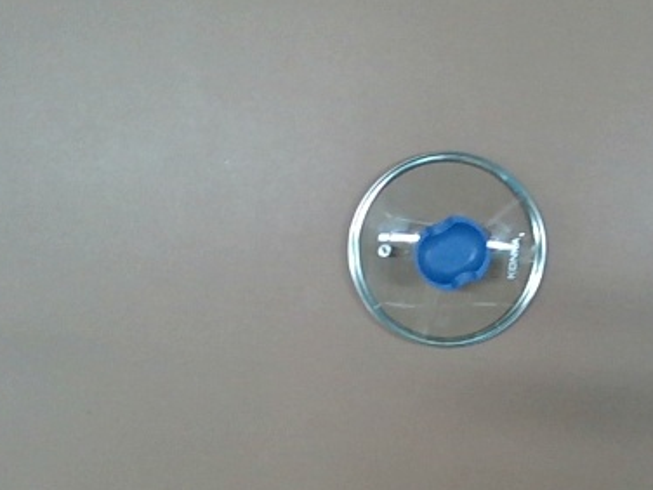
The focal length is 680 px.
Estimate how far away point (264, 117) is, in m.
0.58
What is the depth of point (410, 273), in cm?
60.2
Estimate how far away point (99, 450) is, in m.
0.61
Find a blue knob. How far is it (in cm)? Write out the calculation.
Position in the image: (450, 252)
Endpoints: (418, 270), (487, 236)
Apparent size = sqrt((487 - 418)^2 + (270 - 236)^2) = 77 px
Physical size: about 6.2 cm
Distance from the camera = focal length * physical size / apparent size = 680 * 6.2 / 77 = 54.8 cm
